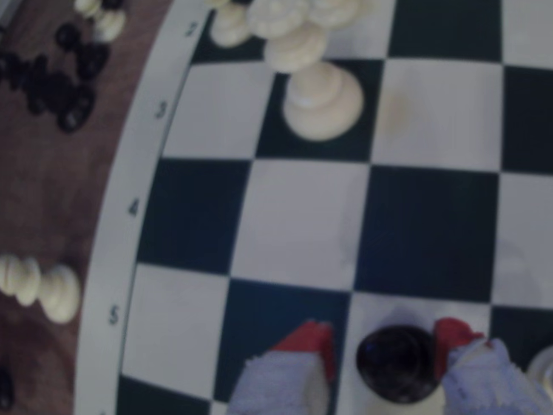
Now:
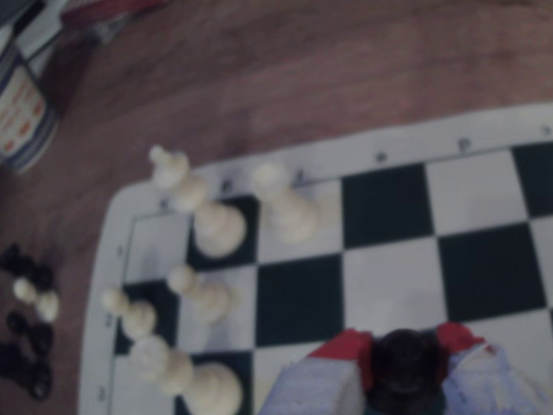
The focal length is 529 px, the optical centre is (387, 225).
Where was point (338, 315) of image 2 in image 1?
[491, 38]
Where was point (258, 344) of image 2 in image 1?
[388, 54]
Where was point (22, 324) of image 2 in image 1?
[74, 38]
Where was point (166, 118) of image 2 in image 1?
out of view
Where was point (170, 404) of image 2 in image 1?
[255, 116]
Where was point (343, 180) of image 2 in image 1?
out of view
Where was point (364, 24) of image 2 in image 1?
out of view
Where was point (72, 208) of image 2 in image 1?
out of view
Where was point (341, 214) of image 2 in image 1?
out of view
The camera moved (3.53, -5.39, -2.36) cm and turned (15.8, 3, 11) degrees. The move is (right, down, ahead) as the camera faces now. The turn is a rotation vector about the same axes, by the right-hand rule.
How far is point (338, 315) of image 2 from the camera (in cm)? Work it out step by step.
In image 1: (491, 38)
Lens distortion: too large to triangulate
Estimated depth ≈ 19.4 cm
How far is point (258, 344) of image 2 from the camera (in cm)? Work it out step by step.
In image 1: (388, 54)
Lens distortion: too large to triangulate
Estimated depth ≈ 19.4 cm
